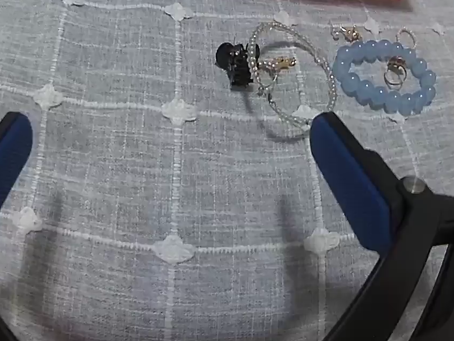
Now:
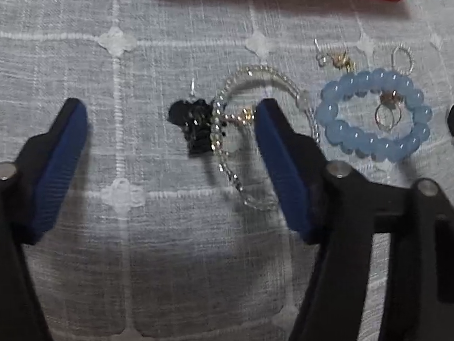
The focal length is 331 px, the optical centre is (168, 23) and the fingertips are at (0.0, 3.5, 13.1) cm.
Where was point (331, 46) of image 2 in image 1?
[343, 25]
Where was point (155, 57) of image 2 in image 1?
[206, 23]
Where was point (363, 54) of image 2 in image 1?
[370, 32]
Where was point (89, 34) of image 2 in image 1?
[158, 5]
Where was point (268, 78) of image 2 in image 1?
[291, 40]
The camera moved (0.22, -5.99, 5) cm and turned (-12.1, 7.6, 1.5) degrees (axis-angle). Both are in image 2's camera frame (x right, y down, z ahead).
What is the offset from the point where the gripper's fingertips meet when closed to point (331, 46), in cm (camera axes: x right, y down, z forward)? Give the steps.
Same point in image 1: (343, 25)
Lens distortion: large, but it has little effect on this depth
Corrected for the turn = (343, 25) rotated by (12.1, -7.6, -1.5) degrees = (292, -48)
Disparity in y = -48 - 46 = -94 px
Pixels from centre = -48 - 23 = -71 px
Depth = (focal length · move down - pixels from centre · move ahead) / disparity = (331 · (-5.99) - (-71) · 5) / (-94) = (-1982.69 - (-355)) / (-94) = -1627.69 / (-94) = 17.3 cm
Right of the camera ≈ 9.4 cm
Down from the camera ≈ 1.3 cm
Offset = (right, down, depth) - fingertips = (9.4, 1.3, 17.3) - (0.0, 3.5, 13.1) = (9.4, -2.2, 4.2) cm
Between the fingers? no
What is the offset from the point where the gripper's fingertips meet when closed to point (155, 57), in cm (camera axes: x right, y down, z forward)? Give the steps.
Same point in image 1: (206, 23)
Lens distortion: small
Corrected for the turn = (206, 23) rotated by (12.1, -7.6, -1.5) degrees = (161, -48)
Disparity in y = -48 - 57 = -105 px
Pixels from centre = -48 - 23 = -71 px
Depth = (focal length · move down - pixels from centre · move ahead) / disparity = (331 · (-5.99) - (-71) · 5) / (-105) = (-1982.69 - (-355)) / (-105) = -1627.69 / (-105) = 15.5 cm
Right of the camera = (x - centre x) · depth / focal length = (155 - 168) · 15.5 / 331 = -0.6 cm
Down from the camera = (y - centre y) · depth / focal length = (57 - 23) · 15.5 / 331 = 1.6 cm
Offset = (right, down, depth) - fingertips = (-0.6, 1.6, 15.5) - (0.0, 3.5, 13.1) = (-0.6, -1.9, 2.4) cm
Between the fingers? no
